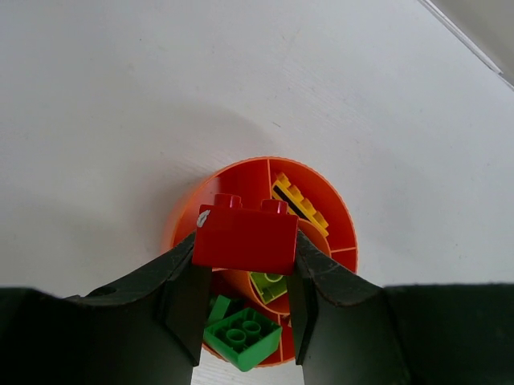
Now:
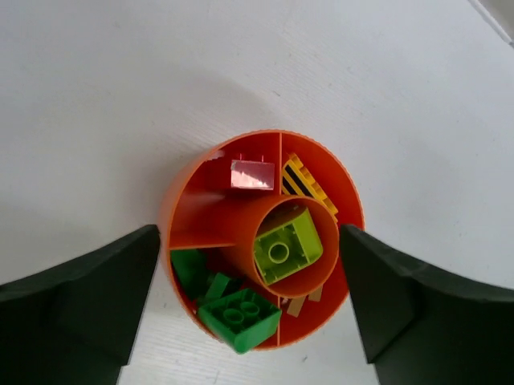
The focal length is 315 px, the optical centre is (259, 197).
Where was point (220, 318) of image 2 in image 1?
[223, 339]
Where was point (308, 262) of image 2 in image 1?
hidden
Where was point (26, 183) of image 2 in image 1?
[43, 210]
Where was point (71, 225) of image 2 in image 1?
[82, 249]
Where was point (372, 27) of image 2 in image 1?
[364, 60]
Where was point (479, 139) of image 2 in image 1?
[474, 162]
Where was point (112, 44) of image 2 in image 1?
[124, 82]
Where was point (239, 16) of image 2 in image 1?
[240, 54]
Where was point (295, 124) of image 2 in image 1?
[293, 151]
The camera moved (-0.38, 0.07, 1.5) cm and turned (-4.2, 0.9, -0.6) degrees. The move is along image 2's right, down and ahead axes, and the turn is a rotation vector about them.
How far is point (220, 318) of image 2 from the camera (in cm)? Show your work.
In image 1: (223, 339)
Lens distortion: small
Corrected for the turn = (223, 339) rotated by (4.2, -0.9, 0.6) degrees = (218, 312)
Parallax in y = 312 - 318 = -6 px, too small to triangulate
Estimated depth ≈ 19.3 cm
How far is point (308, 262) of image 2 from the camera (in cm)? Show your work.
In image 1: hidden, so can't triangulate
Estimated depth ≈ 19.5 cm
